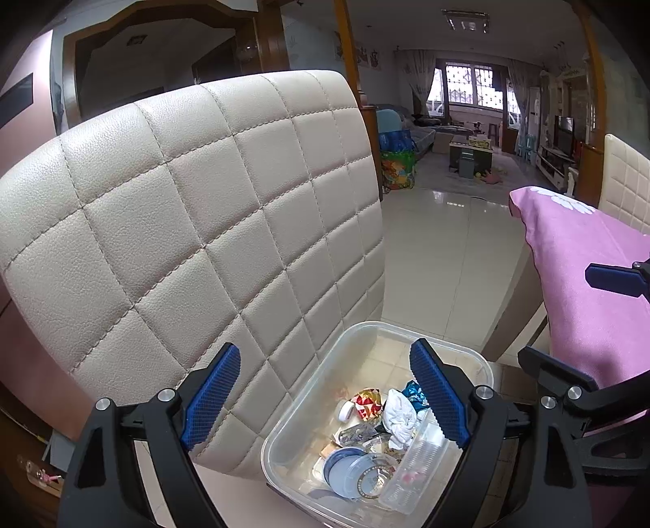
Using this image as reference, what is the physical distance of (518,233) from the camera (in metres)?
1.525

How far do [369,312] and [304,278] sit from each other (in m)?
0.189

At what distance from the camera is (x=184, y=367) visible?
14.2cm

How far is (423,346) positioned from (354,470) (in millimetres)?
277

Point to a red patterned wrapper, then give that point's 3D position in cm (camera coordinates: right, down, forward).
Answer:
(366, 402), at (7.0, 21.4, 37.9)

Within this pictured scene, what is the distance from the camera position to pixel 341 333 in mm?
344

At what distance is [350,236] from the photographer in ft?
0.982

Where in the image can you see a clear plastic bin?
[368,331]

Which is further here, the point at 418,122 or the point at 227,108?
the point at 418,122

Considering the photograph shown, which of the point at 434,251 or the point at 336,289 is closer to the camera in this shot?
the point at 336,289

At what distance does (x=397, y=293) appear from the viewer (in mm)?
1261

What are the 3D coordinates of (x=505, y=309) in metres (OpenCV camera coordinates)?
(0.443, 0.083, 0.492)

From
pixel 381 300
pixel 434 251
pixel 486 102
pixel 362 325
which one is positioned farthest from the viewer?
pixel 486 102

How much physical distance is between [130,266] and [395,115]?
2.754 metres

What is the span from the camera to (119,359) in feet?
0.329

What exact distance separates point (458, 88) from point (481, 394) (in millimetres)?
6094

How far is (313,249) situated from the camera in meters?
0.254

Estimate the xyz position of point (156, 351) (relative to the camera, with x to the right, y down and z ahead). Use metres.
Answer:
(-0.104, 0.046, 0.124)

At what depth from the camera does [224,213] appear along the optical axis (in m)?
0.165

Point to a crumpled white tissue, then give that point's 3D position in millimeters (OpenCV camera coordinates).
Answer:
[400, 416], at (102, 189, 285)
